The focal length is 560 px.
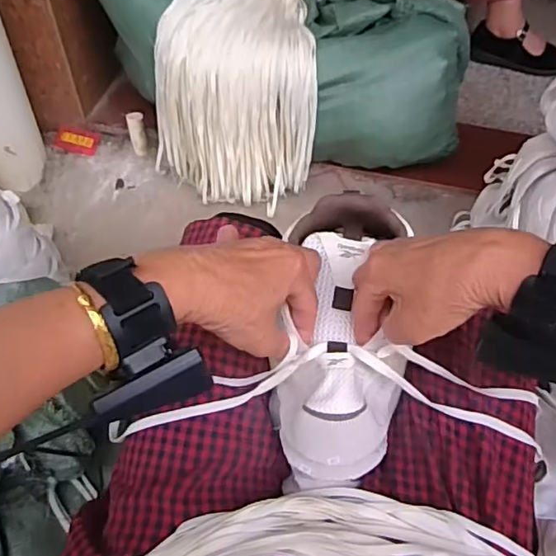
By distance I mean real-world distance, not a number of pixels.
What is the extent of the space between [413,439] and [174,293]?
24.4 cm

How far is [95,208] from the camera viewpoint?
1098 millimetres

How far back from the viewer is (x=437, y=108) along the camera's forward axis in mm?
980

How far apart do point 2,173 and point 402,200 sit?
30.18 inches

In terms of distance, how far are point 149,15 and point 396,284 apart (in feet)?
2.542

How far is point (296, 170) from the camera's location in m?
1.037

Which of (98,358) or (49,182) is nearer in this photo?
(98,358)

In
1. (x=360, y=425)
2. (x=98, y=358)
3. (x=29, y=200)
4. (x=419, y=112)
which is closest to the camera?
(x=98, y=358)

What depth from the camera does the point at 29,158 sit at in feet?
3.648

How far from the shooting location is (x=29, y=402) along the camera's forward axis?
271 millimetres

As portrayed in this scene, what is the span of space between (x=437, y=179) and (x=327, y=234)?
29.78 inches

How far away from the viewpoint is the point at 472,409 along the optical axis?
42.6cm

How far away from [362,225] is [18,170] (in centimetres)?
87.3

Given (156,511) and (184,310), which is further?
(156,511)

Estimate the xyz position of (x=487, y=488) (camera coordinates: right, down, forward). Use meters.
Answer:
(0.157, 0.158, 0.400)

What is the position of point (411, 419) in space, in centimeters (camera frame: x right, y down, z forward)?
(11.0, 11.7, 44.9)

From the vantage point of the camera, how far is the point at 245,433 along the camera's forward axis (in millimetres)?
449

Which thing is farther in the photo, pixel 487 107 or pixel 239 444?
pixel 487 107

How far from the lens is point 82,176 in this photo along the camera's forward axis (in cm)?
113.2

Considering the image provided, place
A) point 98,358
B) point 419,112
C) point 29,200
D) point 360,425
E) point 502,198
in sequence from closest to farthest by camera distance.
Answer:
point 98,358 → point 360,425 → point 502,198 → point 419,112 → point 29,200

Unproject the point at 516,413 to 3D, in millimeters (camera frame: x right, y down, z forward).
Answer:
(191, 109, 431)

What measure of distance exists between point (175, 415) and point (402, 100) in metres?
0.711

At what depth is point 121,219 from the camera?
1.079 metres
